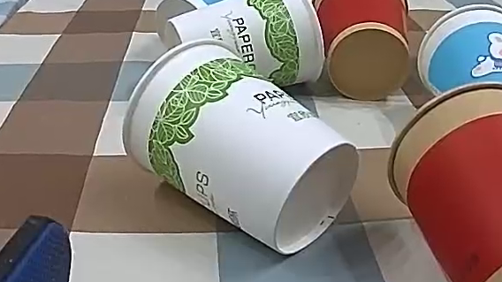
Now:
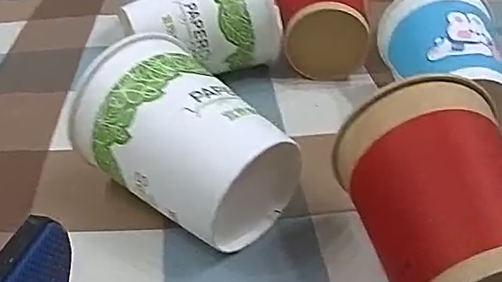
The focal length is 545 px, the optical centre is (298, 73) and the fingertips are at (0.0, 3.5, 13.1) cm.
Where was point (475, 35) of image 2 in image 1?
out of view
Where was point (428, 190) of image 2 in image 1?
[489, 187]
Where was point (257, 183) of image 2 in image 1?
[318, 185]
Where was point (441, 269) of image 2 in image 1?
[498, 267]
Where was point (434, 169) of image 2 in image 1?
[491, 171]
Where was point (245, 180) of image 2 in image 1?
[308, 181]
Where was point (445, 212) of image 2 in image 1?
out of view
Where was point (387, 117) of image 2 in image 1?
[445, 121]
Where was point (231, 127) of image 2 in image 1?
[296, 128]
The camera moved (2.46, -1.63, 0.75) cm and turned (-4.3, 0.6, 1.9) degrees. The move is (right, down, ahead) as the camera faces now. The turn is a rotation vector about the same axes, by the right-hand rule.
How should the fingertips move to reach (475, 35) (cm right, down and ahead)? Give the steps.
Same point in image 1: out of view, so can't triangulate
Estimated depth ≈ 30.1 cm
Right of the camera ≈ 10.2 cm
Down from the camera ≈ -2.2 cm
Offset = (right, down, depth) − fingertips = (10.2, -2.2, 30.1) − (0.0, 3.5, 13.1) = (10.2, -5.7, 17.0) cm
Would the fingertips close on that exact spot? no
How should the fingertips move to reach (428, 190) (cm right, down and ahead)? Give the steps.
Same point in image 1: (489, 187)
Lens distortion: too large to triangulate
Estimated depth ≈ 18.3 cm
Right of the camera ≈ 4.5 cm
Down from the camera ≈ 4.1 cm
Offset = (right, down, depth) − fingertips = (4.5, 4.1, 18.3) − (0.0, 3.5, 13.1) = (4.5, 0.6, 5.2) cm
Would the fingertips close on that exact spot? no
